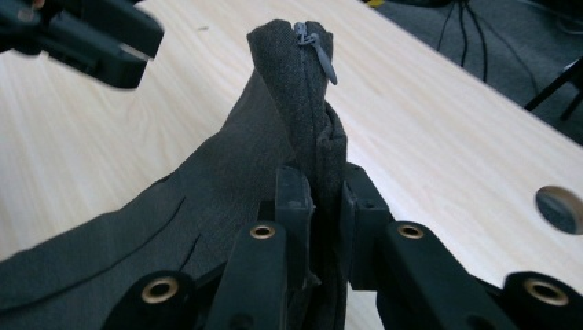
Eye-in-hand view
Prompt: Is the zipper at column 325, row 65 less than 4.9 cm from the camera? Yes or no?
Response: No

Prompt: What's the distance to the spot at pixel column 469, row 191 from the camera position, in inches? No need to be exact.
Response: The spot at pixel column 469, row 191 has a depth from the camera of 11 in.

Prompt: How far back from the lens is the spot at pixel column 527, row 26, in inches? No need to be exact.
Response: From the lens, the spot at pixel column 527, row 26 is about 54 in away.

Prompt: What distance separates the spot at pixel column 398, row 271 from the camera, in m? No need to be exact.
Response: The camera sees the spot at pixel column 398, row 271 at a depth of 0.06 m.

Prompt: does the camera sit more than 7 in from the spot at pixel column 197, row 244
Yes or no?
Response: Yes

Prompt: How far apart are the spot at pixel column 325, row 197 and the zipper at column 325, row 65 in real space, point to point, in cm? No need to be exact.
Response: From the spot at pixel column 325, row 197 to the zipper at column 325, row 65 it is 4 cm.

